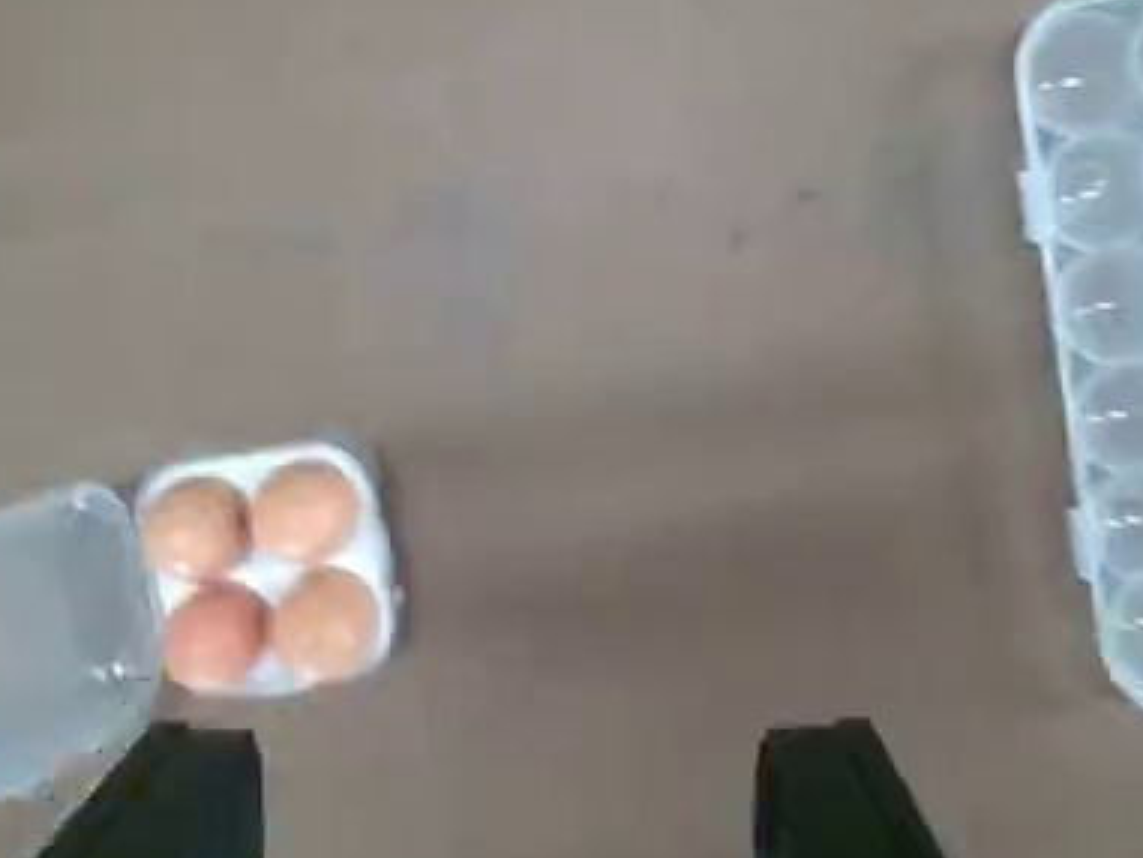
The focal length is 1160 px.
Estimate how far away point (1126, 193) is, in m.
0.476
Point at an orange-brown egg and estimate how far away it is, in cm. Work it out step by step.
Location: (325, 637)
Opposite edges: (303, 674), (353, 575)
Size in the image = √((353 - 303)² + (674 - 575)²) = 111 px
Physical size ≈ 4.6 cm
Depth = focal length · physical size / size in the image = 1160 · 4.6 / 111 = 48.1 cm
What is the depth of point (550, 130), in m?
0.492
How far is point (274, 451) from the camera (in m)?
0.483
